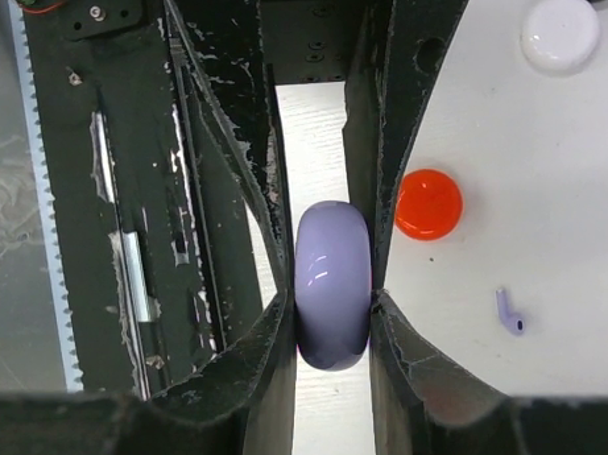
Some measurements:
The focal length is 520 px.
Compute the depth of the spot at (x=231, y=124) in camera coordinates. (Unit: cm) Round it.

Maybe 13 cm.

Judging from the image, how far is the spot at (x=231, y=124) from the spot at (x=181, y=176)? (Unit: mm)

Close to 278 mm.

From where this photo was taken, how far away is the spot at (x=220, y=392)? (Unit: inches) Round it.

It's roughly 3 in from the lens.

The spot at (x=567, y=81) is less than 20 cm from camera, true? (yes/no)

no

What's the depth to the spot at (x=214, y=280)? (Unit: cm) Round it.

Estimated at 39 cm.

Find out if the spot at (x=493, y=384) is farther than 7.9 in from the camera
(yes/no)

yes

